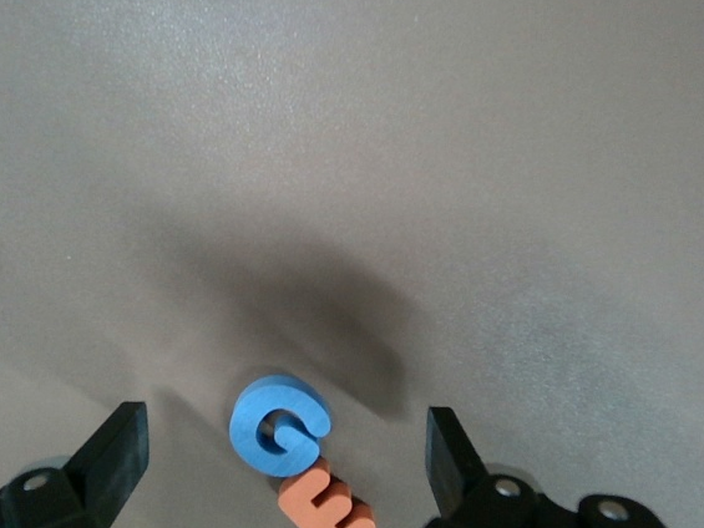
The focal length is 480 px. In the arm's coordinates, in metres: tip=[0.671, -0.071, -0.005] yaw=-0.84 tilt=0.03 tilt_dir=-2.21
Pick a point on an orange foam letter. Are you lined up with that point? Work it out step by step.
Orange foam letter: pixel (318, 501)
Spot straight below the gripper: (287, 430)
Error right in the image ≈ 0.011 m
Error up in the image ≈ -0.024 m
Image right, in the arm's axes = (cos(yaw), sin(yaw)) = (cos(-0.84), sin(-0.84)) = (0.667, -0.745)
Image up, in the arm's axes = (-sin(yaw), cos(yaw)) = (0.745, 0.667)
Move = error right × image right + error up × image up = 0.011 × (0.667, -0.745) + (-0.024) × (0.745, 0.667) = (-0.011, -0.024) m
New position = tip + move = (0.671, -0.071) + (-0.011, -0.024) = (0.660, -0.095) m
Length of the move = √((-0.011)² + (-0.024)²) = 0.026 m
Lined up (within 0.02 m)? 0.026 ≥ 0.02, so no
